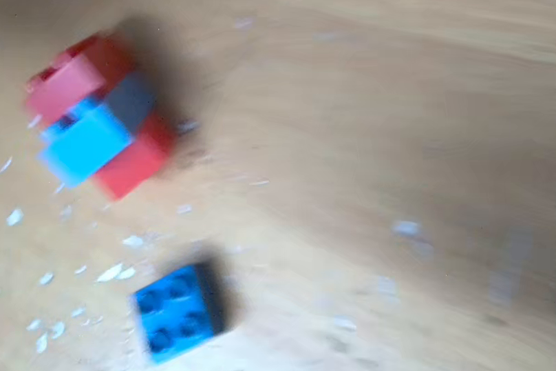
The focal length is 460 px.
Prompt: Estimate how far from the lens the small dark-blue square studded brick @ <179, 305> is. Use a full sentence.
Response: The camera sees the small dark-blue square studded brick @ <179, 305> at a depth of 7.9 in.

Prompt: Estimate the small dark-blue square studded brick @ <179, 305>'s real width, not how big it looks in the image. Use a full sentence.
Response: Side to side, the width of the small dark-blue square studded brick @ <179, 305> is about 1.4 in.

